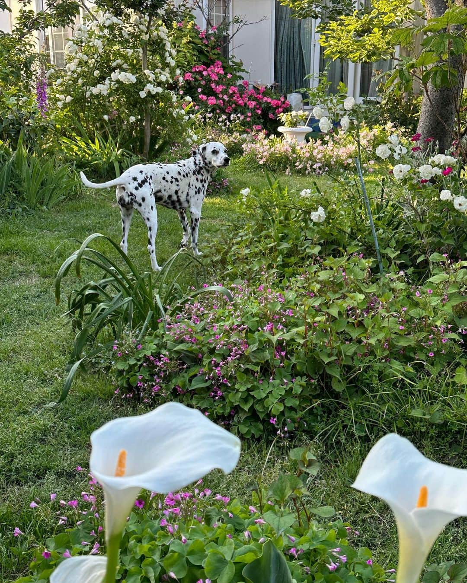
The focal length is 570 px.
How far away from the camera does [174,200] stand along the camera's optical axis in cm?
514

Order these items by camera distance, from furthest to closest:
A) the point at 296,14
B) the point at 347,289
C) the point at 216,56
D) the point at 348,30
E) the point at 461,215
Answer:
1. the point at 216,56
2. the point at 296,14
3. the point at 348,30
4. the point at 461,215
5. the point at 347,289

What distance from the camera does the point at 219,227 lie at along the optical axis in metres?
5.66

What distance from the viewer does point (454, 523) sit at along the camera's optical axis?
221cm

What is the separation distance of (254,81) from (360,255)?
11173 mm

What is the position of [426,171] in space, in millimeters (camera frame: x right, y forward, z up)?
(1292, 3809, 806)

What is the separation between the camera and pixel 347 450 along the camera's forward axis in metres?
2.52

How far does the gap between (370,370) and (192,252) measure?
8.10ft

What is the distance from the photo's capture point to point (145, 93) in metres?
7.57

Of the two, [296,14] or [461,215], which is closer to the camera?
[461,215]

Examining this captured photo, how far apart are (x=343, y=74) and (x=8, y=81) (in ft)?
28.9

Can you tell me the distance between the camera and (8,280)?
4660 mm

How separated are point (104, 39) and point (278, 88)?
261 inches

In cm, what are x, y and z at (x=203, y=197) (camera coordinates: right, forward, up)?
(-28, 536, 89)

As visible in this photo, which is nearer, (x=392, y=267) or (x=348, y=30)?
(x=392, y=267)

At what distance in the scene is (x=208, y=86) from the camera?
38.4ft

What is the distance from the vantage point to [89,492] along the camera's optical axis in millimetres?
2164

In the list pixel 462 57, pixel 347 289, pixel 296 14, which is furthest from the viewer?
pixel 296 14

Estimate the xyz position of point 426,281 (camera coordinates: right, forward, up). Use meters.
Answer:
(1.15, 3.40, 0.06)

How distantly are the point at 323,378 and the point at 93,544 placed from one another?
148cm

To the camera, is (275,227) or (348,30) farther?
(348,30)

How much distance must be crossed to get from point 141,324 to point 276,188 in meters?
2.15

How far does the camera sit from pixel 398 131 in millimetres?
9750
